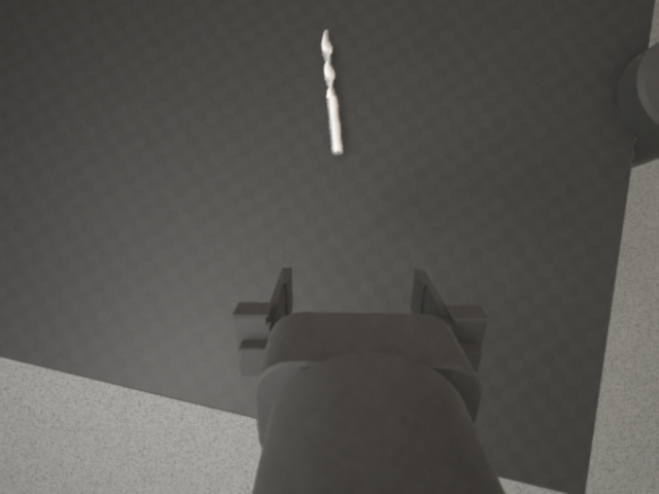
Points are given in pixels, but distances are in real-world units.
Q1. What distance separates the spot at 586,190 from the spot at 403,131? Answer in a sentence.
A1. In the real scene, the spot at 586,190 and the spot at 403,131 are separated by 16cm, point to point.

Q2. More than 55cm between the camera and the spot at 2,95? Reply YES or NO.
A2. NO

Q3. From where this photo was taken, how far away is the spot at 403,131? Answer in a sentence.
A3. The z-distance from the camera to the spot at 403,131 is 27cm.

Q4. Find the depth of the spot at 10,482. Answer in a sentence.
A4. The distance from the camera to the spot at 10,482 comes out to 83cm.

